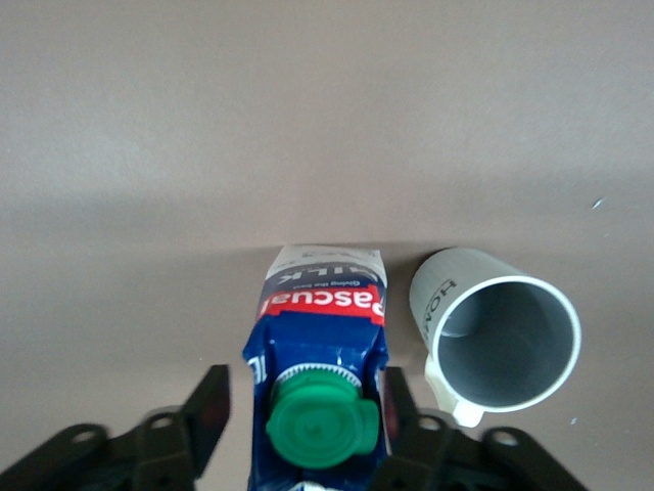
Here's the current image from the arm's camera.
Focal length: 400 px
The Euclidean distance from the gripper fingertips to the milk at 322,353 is 4 centimeters.
